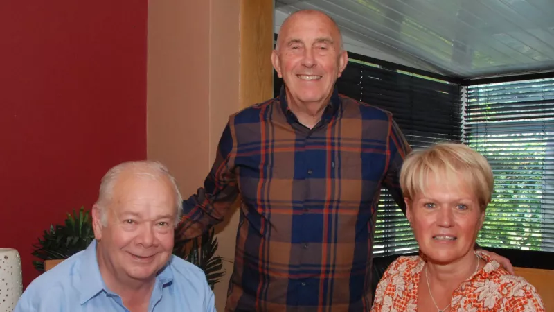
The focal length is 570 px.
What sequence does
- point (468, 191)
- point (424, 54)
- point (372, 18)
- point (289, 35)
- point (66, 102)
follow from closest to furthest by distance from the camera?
point (468, 191) < point (289, 35) < point (66, 102) < point (372, 18) < point (424, 54)

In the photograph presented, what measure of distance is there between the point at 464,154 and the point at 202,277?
0.94 metres

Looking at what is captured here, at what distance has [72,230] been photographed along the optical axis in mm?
2758

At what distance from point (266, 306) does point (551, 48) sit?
15.1ft

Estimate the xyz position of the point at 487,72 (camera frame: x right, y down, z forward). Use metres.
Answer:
(2.50, -0.99, 6.71)

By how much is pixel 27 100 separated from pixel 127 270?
166cm

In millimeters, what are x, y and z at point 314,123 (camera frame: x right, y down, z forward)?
(143, -125, 2143)

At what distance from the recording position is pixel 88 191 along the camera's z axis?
3.22 metres

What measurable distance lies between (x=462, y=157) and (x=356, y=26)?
3.54 m

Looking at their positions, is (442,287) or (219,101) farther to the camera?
(219,101)

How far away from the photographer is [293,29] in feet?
6.86

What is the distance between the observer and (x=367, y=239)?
2148 millimetres

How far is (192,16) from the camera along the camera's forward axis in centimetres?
330

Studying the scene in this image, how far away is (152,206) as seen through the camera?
1623 mm

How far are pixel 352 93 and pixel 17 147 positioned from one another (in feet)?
10.7

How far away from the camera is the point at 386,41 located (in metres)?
5.46

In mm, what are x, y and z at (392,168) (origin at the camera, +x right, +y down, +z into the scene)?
(443, 46, 2160)

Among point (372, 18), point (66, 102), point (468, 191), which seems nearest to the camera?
point (468, 191)

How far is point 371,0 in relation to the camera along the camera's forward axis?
4.26 m

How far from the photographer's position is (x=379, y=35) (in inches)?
207

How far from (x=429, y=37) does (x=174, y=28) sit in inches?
106

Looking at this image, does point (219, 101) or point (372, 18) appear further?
point (372, 18)

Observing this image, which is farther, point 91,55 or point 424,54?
point 424,54
